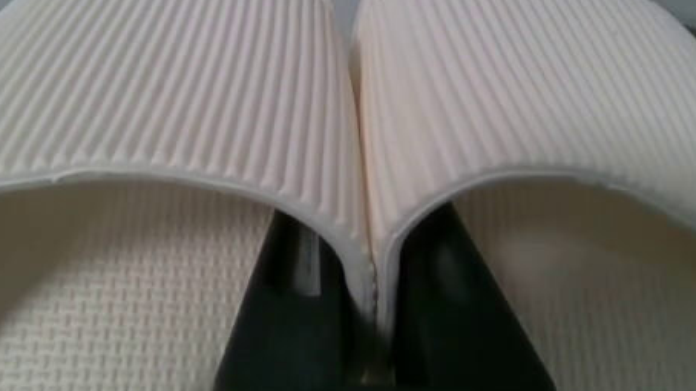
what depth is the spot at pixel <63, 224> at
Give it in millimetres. 123 millimetres
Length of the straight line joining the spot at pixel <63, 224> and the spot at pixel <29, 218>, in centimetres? 0.8 centimetres
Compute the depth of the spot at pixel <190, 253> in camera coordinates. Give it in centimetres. 12.9 centimetres
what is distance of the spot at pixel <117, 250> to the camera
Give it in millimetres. 125 millimetres
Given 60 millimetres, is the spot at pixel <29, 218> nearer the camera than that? no
